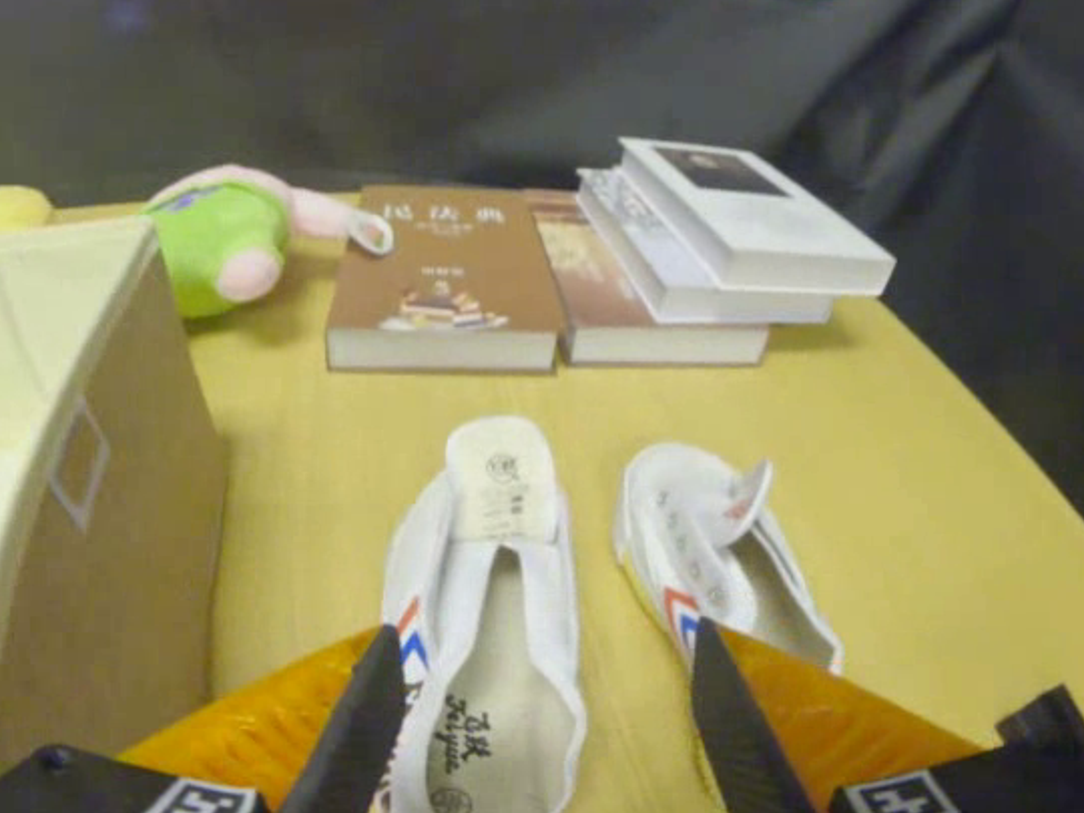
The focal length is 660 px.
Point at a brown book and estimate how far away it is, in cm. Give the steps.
Pixel: (442, 282)
Endpoints: (336, 280), (555, 280)
Apparent size = 555 − 336 = 219 px
True size ≈ 17.6 cm
Distance from the camera = focal length × true size / apparent size = 660 × 17.6 / 219 = 53.0 cm
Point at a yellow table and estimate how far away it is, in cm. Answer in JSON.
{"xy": [928, 518], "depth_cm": 40.4}
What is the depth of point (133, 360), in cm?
22.3
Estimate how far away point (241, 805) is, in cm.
6.2
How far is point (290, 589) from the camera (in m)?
0.310
